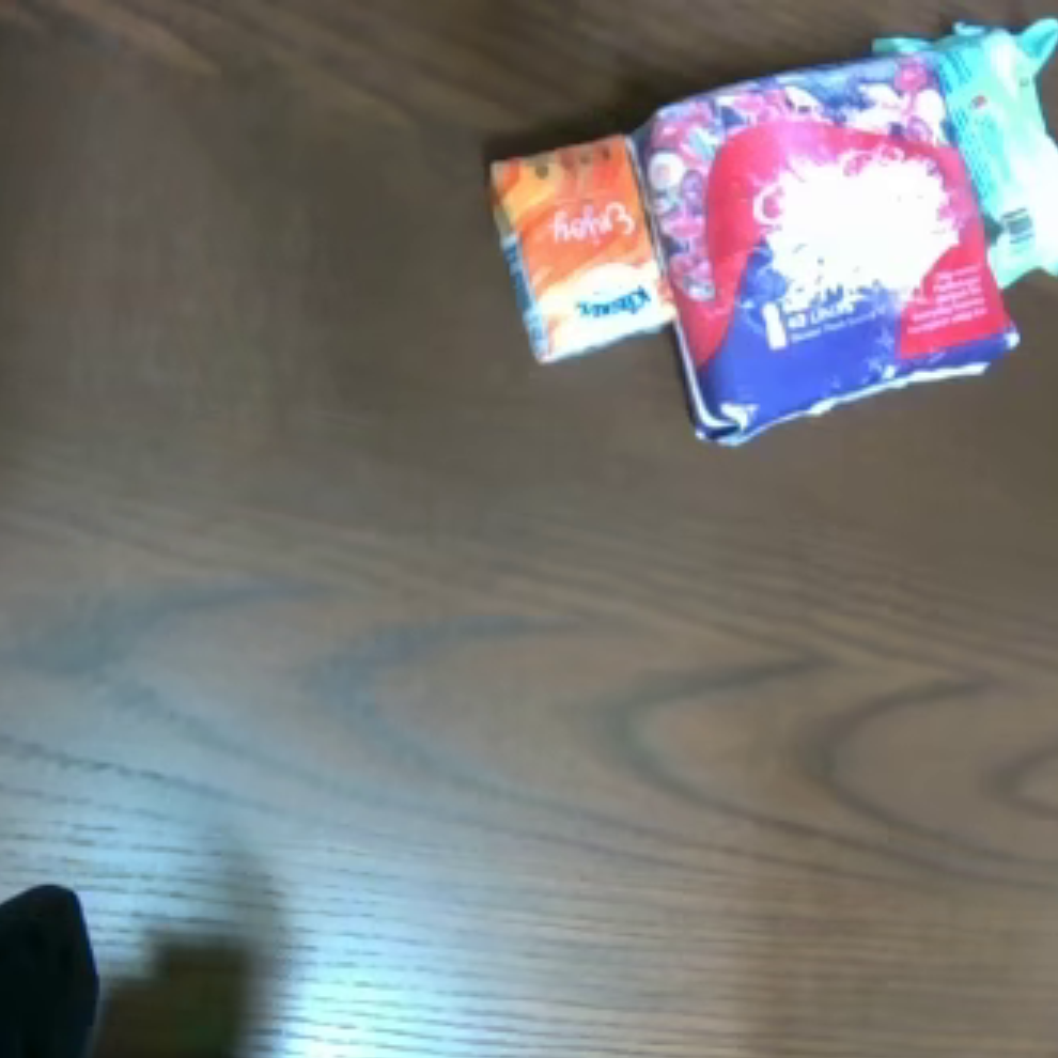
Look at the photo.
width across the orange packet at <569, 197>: 52 mm
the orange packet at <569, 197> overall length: 73 mm
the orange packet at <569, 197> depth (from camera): 385 mm
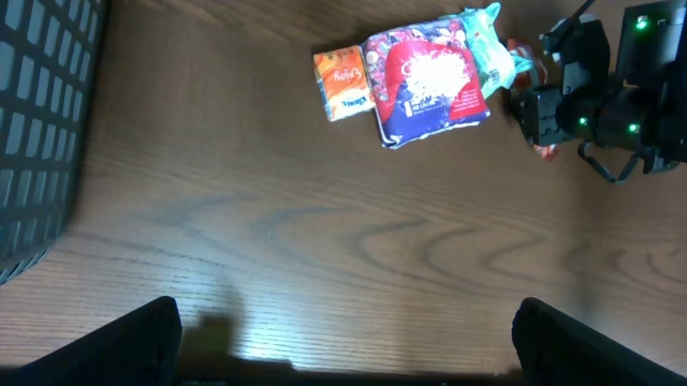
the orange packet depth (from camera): 385 mm
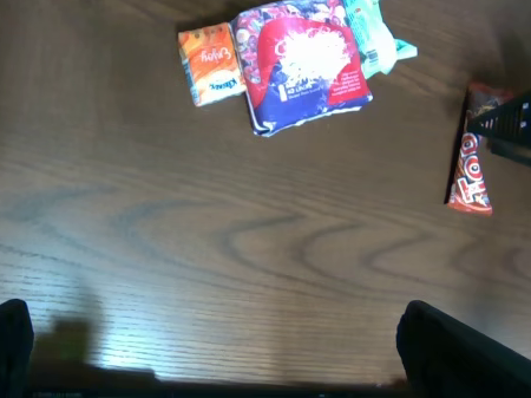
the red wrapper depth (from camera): 495 mm
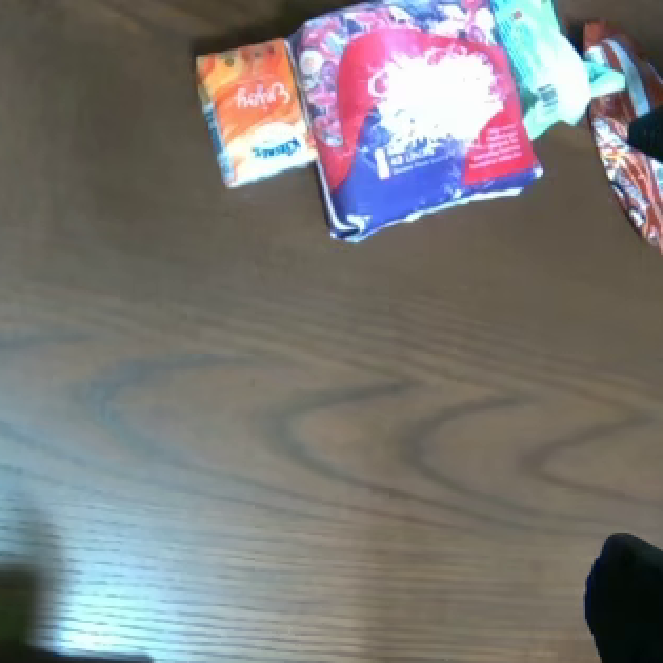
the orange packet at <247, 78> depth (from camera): 385 mm
